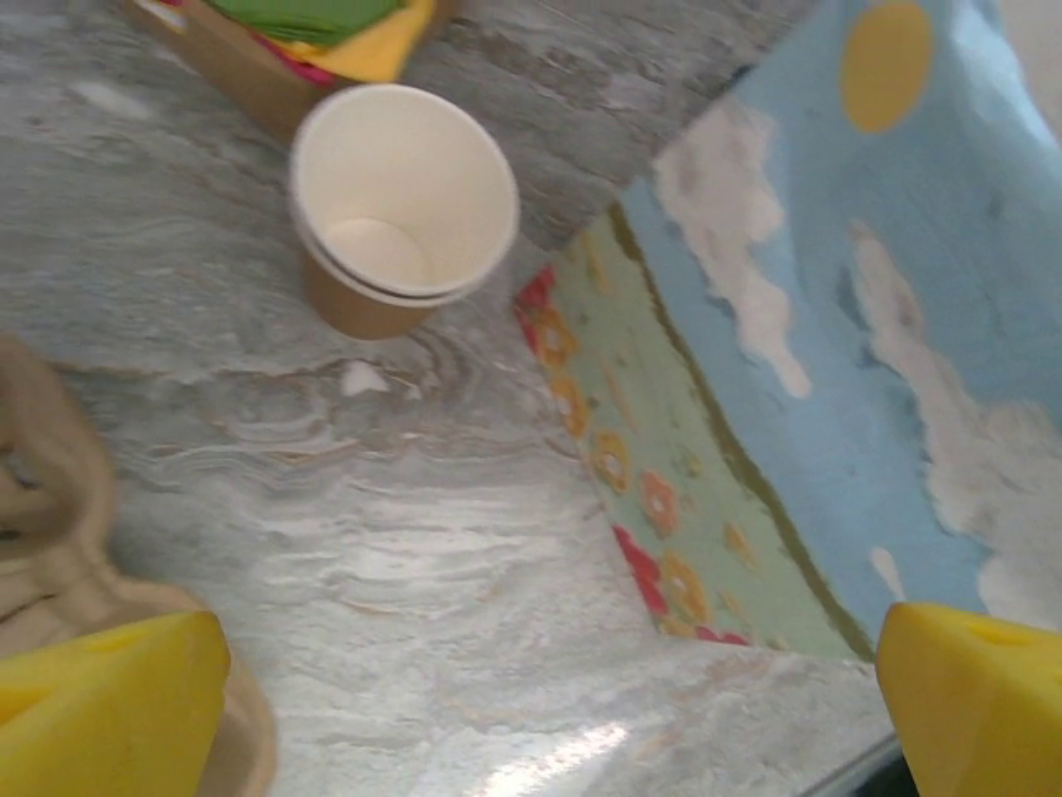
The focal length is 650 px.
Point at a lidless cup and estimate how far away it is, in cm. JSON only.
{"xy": [397, 210], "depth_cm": 32.7}
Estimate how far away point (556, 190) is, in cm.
41.4
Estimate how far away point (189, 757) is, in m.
0.09
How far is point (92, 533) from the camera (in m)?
0.23
